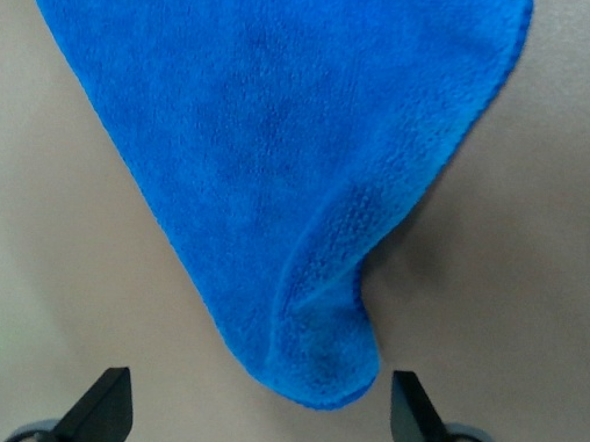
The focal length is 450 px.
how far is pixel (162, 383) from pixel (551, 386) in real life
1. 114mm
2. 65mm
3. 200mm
3
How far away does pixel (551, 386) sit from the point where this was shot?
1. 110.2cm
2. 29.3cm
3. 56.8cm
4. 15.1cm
4
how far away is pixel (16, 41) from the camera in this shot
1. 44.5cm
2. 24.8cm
2
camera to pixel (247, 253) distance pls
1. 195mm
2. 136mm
1
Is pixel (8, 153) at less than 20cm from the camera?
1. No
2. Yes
1
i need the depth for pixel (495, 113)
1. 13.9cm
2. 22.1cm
1
